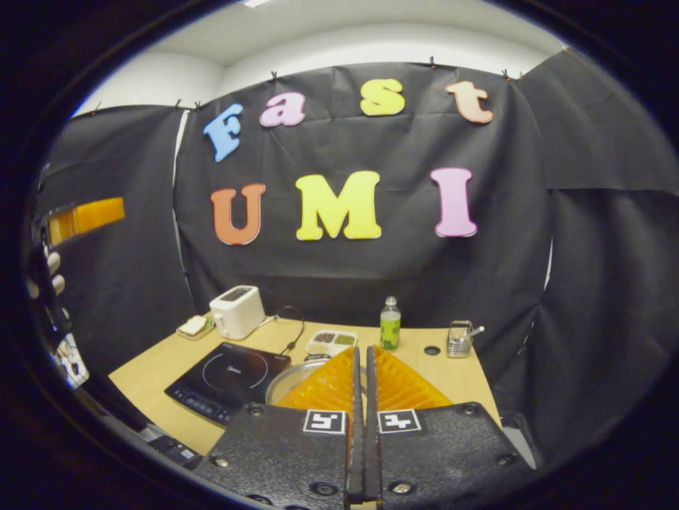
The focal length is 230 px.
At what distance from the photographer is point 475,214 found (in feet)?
2.387

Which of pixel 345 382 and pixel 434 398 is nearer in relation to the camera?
pixel 434 398

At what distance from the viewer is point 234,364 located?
1.654 ft

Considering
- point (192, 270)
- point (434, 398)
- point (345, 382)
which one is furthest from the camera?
point (192, 270)

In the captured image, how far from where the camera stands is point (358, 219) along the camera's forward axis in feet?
2.811

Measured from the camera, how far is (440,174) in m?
0.737

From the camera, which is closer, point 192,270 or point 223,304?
point 223,304

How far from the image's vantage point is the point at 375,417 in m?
0.066

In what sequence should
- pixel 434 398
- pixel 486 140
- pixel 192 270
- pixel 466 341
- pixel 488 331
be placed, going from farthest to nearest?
pixel 192 270 → pixel 488 331 → pixel 486 140 → pixel 466 341 → pixel 434 398

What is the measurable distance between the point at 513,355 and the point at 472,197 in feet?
2.924

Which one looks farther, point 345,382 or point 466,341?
point 466,341

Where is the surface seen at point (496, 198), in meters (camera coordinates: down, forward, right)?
(-0.250, 0.687, 0.590)

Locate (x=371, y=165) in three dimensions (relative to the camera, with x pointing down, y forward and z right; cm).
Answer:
(-39.0, 80.4, 11.7)

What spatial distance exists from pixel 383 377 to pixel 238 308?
719 millimetres

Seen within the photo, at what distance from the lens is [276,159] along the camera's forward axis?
0.887m

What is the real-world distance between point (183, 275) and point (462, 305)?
4.159 feet

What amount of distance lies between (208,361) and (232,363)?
0.257 ft

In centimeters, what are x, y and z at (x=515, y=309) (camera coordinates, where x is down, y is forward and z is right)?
(26.3, 73.5, 74.8)

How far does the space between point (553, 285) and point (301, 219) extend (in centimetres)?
109.4

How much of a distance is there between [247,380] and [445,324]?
0.785m

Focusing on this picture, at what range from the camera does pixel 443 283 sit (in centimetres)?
81.4

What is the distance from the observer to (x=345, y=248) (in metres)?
0.881

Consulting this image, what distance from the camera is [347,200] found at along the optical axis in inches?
33.67
